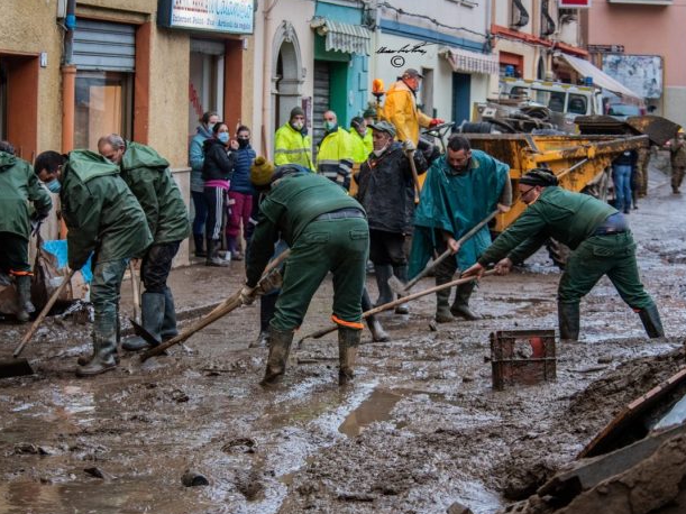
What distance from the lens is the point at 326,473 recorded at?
6.69 metres

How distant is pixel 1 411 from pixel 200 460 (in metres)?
1.78

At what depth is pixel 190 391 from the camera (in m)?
8.79

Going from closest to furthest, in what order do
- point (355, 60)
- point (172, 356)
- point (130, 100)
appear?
point (172, 356) < point (130, 100) < point (355, 60)

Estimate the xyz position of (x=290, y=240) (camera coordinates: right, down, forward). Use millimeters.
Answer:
(-329, -102, 8757)

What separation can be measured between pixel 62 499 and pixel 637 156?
19676mm

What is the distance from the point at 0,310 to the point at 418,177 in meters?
4.47

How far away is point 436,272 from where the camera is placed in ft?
40.5

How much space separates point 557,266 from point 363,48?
19.9ft

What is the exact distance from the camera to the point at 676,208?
28.2 meters

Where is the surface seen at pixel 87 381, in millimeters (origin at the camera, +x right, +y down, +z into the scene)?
(-1685, 817, 9236)

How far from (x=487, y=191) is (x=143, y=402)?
15.8 ft

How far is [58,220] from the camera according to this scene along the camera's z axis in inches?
529

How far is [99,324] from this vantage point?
9.55 m

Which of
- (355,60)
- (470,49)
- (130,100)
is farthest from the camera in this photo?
(470,49)

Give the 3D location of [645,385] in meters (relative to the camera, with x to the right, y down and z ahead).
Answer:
(1.63, 0.69, 7.58)

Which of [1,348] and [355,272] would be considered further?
[1,348]

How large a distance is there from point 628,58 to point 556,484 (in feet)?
172

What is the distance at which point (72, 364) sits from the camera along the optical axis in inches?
390

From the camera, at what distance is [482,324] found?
39.6 ft

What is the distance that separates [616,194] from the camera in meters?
24.3

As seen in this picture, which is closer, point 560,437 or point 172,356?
point 560,437
